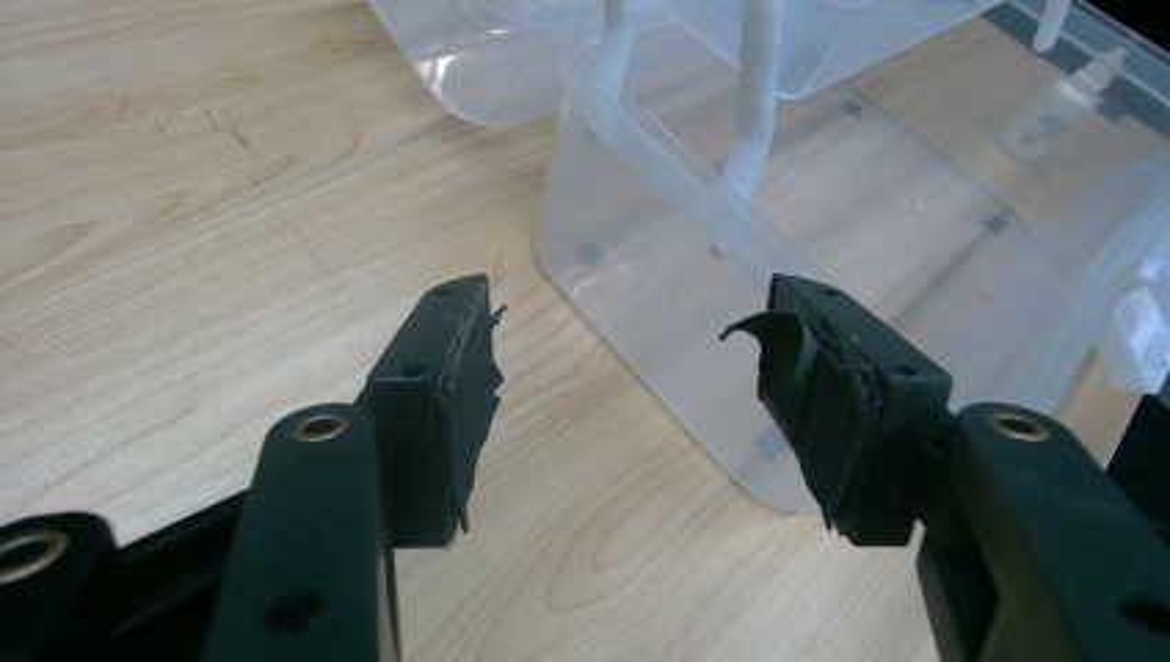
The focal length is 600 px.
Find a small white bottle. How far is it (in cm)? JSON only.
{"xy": [1038, 136], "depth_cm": 42.6}
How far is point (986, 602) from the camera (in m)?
0.07
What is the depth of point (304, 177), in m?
0.27
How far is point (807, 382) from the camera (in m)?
0.10
